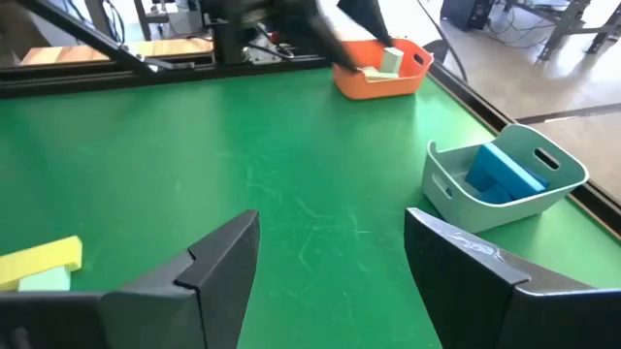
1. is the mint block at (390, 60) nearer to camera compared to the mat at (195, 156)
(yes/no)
no
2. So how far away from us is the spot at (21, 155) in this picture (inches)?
15.1 in
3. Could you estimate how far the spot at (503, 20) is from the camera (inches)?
120.4 in
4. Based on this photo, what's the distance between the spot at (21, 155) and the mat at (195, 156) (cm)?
21.0 cm
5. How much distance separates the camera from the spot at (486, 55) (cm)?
267.7 cm
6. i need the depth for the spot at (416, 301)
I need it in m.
0.275 m
